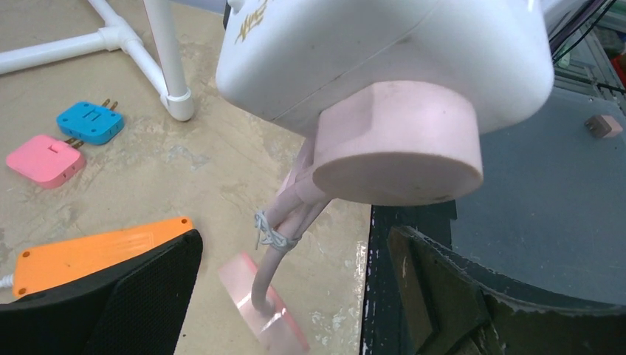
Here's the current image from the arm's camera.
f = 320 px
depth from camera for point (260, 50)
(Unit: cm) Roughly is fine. approx. 6 centimetres
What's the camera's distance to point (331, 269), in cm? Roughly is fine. approx. 39 centimetres
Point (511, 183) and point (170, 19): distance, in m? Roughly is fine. approx. 0.54 metres
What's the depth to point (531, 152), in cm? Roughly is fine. approx. 57 centimetres
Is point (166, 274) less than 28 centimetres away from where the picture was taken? yes
